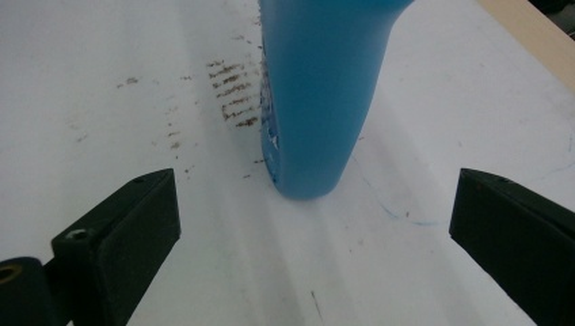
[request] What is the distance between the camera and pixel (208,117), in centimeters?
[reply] It's about 22.3 cm away.
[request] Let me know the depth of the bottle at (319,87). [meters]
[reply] It's about 0.114 m away.
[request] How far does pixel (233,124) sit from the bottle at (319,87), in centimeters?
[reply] 11.9 cm or so.
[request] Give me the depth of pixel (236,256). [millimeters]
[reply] I'd estimate 178 mm.
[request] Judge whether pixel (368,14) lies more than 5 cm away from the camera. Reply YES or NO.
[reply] YES
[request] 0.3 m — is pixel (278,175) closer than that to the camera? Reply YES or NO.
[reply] YES
